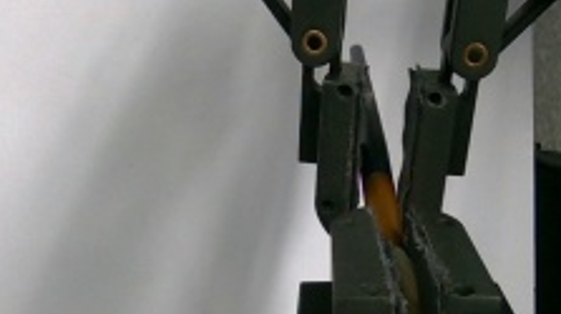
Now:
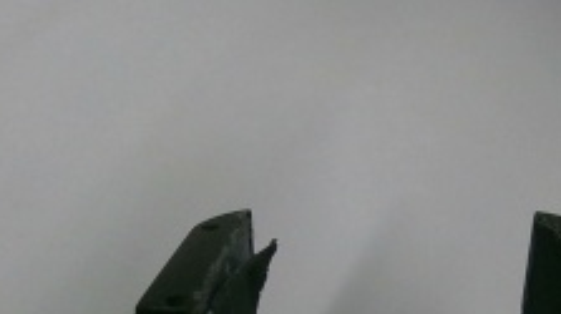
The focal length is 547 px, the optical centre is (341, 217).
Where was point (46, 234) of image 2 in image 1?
out of view
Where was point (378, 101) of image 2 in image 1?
[153, 303]
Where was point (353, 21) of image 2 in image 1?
[104, 196]
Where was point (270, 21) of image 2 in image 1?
[2, 230]
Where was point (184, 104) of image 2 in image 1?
out of view
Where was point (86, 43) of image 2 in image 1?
out of view
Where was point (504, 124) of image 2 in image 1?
[298, 282]
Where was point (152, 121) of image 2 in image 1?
out of view
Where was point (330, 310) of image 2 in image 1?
out of view
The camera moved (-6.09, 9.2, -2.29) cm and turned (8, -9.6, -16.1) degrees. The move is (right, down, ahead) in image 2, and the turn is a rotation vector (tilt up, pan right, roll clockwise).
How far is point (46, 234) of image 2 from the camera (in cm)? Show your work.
In image 1: out of view, so can't triangulate
Depth by eye ~ 18.0 cm
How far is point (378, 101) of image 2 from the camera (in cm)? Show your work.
In image 1: (153, 303)
Lens distortion: small
Corrected for the turn = (153, 303) rotated by (-8, 9.6, 16.1) degrees = (220, 334)
Disparity in y = 334 - 101 = 233 px
Pixels from centre = 334 - 217 = 117 px
Depth = (focal length * move down - pixels from centre * move ahead) / disparity = (547 * 9.2 - 117 * (-2.29)) / 233 = (5032.4 - (-267.93)) / 233 = 5300.33 / 233 = 22.7 cm
